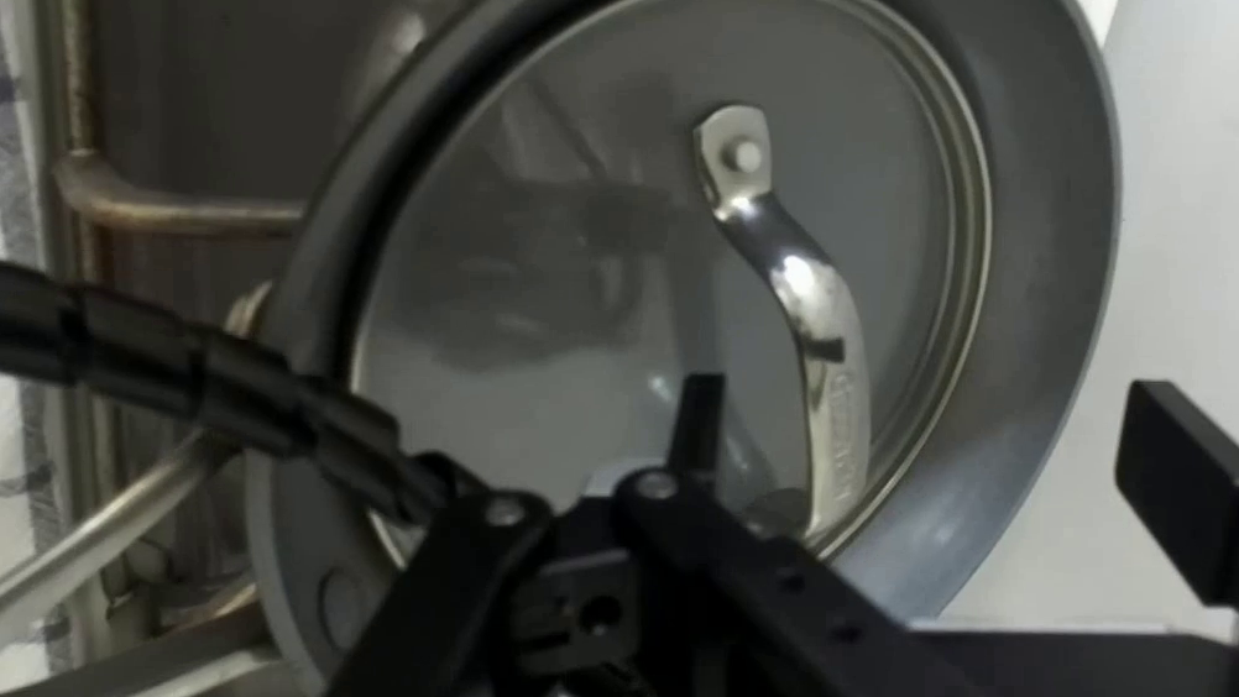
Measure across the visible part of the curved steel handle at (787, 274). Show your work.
True size ≈ 9.4 cm
Edges: (741, 105), (852, 507)
Apparent size = √((852 − 741)² + (507 − 105)²) = 417 px
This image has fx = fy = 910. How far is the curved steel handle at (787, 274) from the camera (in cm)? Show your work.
Depth = focal length × true size / apparent size = 910 × 9.4 / 417 = 20.5 cm
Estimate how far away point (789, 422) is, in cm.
25.1
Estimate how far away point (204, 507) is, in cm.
20.4
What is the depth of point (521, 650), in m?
0.11
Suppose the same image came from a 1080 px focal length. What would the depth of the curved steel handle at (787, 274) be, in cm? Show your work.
Depth = focal length × true size / apparent size = 1080 × 9.4 / 417 = 24.3 cm
